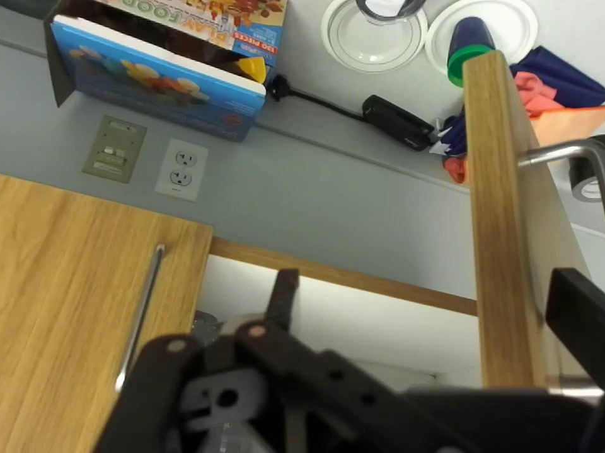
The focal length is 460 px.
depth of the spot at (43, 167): 74.8 centimetres
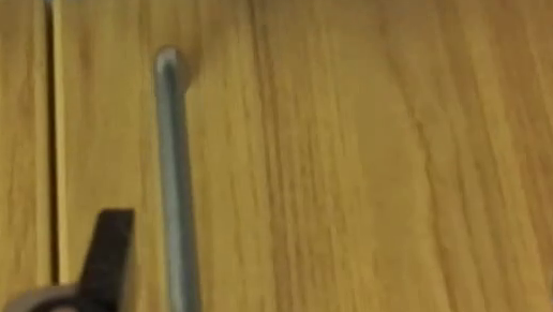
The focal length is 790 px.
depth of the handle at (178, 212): 21.7 centimetres
